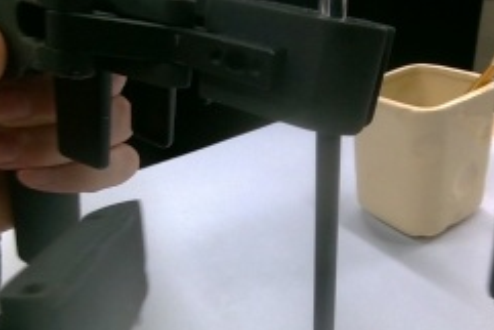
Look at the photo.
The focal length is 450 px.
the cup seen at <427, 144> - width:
4 in
